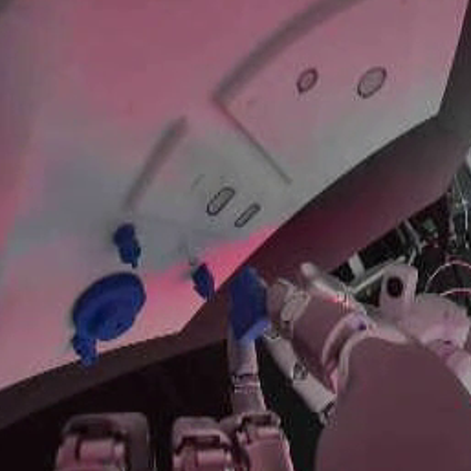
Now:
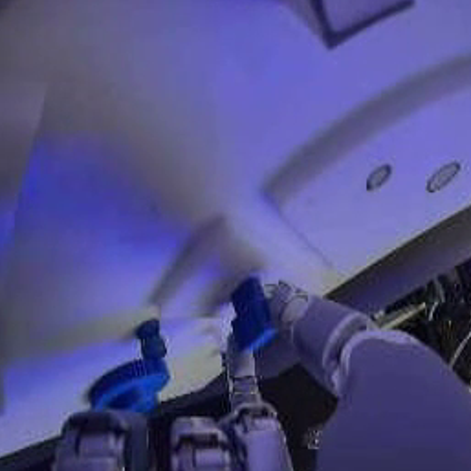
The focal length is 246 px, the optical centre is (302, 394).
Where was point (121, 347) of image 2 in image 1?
[100, 256]
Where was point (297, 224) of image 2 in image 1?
[243, 124]
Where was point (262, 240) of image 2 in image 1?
[217, 144]
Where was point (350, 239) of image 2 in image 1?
[297, 146]
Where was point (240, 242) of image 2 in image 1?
[198, 142]
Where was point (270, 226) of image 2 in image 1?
[222, 131]
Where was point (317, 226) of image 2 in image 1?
[262, 128]
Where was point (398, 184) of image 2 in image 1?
[328, 87]
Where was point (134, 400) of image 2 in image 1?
[113, 315]
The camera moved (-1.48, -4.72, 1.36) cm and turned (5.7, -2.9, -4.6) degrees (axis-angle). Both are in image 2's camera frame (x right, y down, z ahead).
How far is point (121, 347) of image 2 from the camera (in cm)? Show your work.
Same point in image 1: (100, 256)
Lens distortion: too large to triangulate
Depth by eye: about 11.7 cm
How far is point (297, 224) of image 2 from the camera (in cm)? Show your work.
Same point in image 1: (243, 124)
Lens distortion: too large to triangulate
Depth by eye: about 9.7 cm
